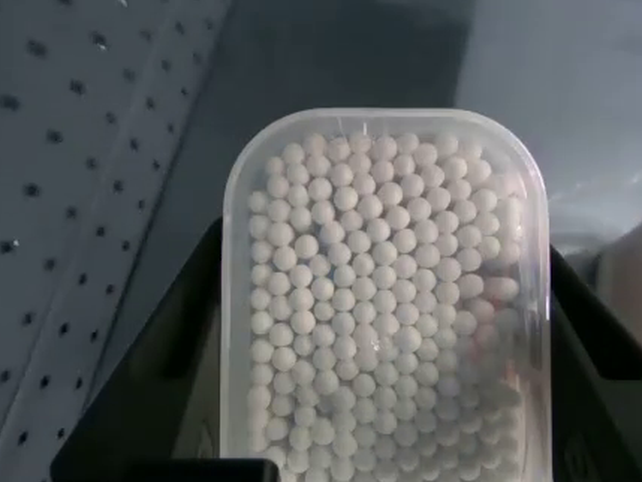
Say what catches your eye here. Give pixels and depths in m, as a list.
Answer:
- tub (385,318): 0.101 m

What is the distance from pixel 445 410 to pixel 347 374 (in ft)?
0.069

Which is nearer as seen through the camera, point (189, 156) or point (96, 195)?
point (96, 195)

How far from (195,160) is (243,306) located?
216 mm

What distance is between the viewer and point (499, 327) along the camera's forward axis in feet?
0.328

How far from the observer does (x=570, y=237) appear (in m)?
0.251

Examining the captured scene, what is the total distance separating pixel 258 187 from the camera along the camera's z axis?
0.344 ft

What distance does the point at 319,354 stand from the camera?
0.100 m

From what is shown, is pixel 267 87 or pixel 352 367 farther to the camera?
pixel 267 87

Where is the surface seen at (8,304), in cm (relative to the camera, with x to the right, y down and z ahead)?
(-12.4, 2.5, 19.7)

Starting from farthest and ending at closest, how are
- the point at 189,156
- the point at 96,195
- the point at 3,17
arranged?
the point at 189,156, the point at 96,195, the point at 3,17

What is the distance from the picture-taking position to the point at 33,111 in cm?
19.7

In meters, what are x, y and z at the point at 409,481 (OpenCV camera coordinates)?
(0.018, 0.048, 0.097)

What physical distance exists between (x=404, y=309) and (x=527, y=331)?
0.026 m

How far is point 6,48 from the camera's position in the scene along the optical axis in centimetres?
18.3

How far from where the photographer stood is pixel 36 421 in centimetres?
21.7

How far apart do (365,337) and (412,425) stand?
20mm

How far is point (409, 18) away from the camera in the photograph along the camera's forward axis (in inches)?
12.43
